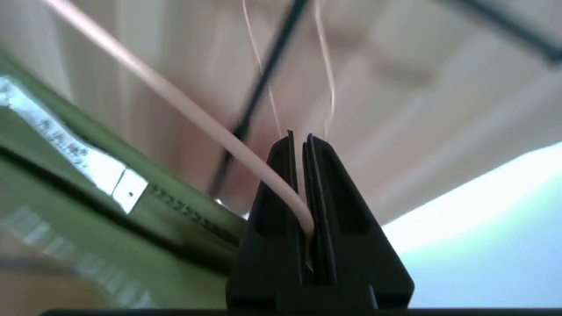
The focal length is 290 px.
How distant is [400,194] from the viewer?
1.037 m

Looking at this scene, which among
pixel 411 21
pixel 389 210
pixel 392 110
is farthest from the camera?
pixel 389 210

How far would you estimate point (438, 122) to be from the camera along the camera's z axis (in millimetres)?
748

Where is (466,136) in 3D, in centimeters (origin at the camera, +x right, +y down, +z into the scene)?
(51.4, -6.1, 77.5)

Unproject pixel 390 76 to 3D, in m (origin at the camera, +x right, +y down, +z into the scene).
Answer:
(0.242, -0.179, 0.622)

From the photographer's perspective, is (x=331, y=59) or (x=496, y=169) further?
(x=496, y=169)

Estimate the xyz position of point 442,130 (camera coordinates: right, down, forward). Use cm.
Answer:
(44.5, -7.7, 77.5)

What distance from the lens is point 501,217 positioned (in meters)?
0.802

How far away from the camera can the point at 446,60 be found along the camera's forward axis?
0.583 meters

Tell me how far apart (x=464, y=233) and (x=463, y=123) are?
36.5 cm

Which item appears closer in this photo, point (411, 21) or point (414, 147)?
point (411, 21)

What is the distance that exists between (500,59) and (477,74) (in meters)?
0.047

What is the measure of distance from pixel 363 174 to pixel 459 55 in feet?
1.551

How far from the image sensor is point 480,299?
2.705 feet

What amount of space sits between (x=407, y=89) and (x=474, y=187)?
1.501ft

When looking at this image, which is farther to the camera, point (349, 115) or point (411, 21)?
point (349, 115)

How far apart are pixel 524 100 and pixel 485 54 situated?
182mm

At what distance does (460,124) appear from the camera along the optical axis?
2.459ft

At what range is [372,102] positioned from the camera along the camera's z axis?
27.01 inches

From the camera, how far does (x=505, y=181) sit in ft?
2.636

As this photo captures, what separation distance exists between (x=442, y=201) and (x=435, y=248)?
6.38 inches

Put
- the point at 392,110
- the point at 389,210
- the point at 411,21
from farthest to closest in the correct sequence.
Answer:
1. the point at 389,210
2. the point at 392,110
3. the point at 411,21

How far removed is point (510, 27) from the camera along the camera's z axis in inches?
20.28
